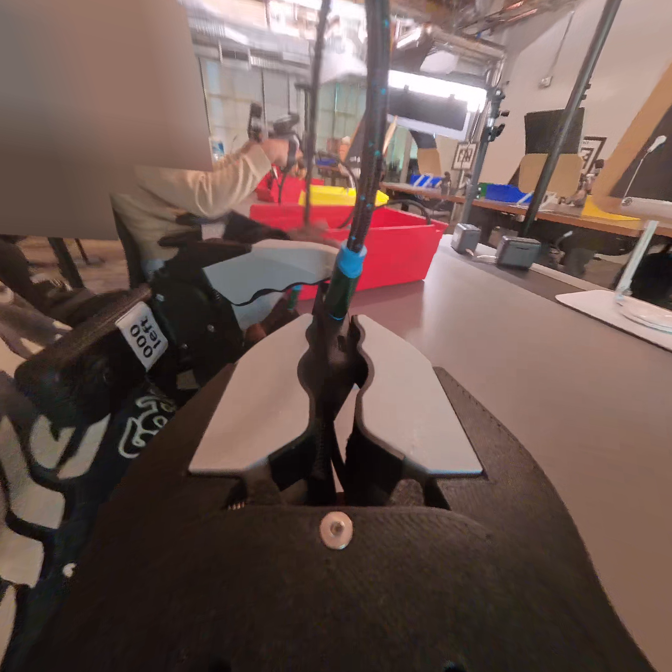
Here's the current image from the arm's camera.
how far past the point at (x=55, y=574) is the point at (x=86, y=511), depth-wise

21 millimeters

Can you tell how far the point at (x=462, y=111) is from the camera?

714 millimeters

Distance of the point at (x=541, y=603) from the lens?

42 millimeters

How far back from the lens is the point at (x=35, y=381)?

130 millimeters

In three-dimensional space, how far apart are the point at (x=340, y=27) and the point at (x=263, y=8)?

1341 millimeters

